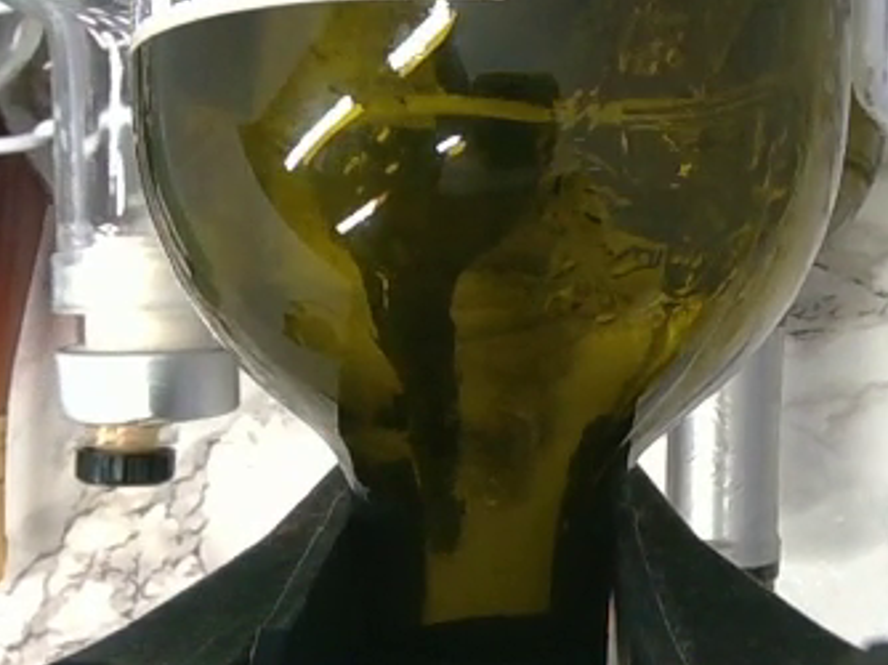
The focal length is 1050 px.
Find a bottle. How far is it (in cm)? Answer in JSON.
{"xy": [493, 78], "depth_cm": 8.0}
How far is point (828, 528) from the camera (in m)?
0.29
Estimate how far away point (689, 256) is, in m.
0.09
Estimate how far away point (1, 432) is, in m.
0.37
